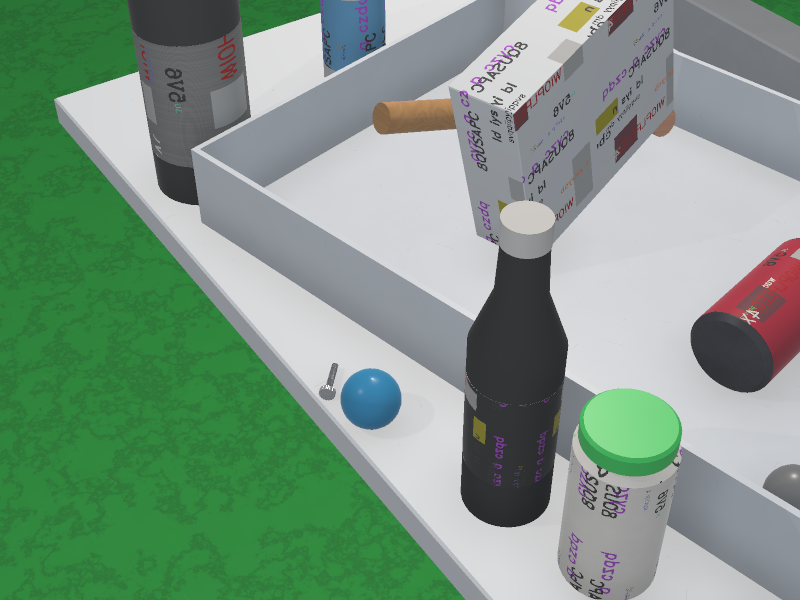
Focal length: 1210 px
The scene depth at the bottle at (514, 377) is 27.4in.
The distance between the lens and the jar at (619, 493) is 26.4in.
The distance between the camera and the ball at (371, 399) comes out to 32.4in.
Point (298, 113) lies at roughly 41.4in from the camera.
The camera sees the box at (562, 104) at a depth of 34.5in.
Seen from the camera, point (566, 435) lies at a depth of 32.1in.
